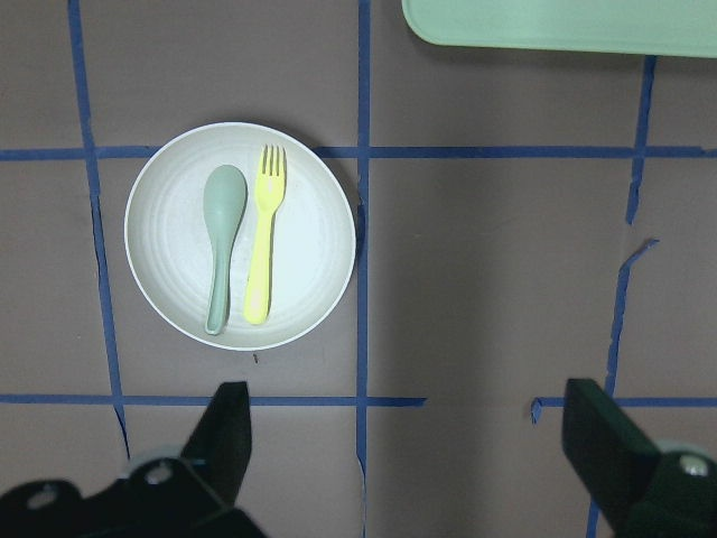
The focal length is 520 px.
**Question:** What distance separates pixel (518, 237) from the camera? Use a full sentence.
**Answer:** The z-distance from the camera to pixel (518, 237) is 46.9 centimeters.

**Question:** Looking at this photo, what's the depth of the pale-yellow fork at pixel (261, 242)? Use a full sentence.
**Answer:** As far as I can tell, the pale-yellow fork at pixel (261, 242) is 46.1 centimeters from the camera.

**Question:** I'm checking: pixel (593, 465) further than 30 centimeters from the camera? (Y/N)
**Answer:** N

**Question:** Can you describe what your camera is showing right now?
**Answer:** Two dark gripper fingers are above a grey-brown surface marked with blue tape, where a round white plate holds a green spoon and a yellow fork, with part of a pale green object at the top edge.

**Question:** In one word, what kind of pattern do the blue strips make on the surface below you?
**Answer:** Grid

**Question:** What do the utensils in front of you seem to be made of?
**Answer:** Probably plastic

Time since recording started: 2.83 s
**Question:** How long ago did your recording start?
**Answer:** Your recording started 2.83 seconds ago.

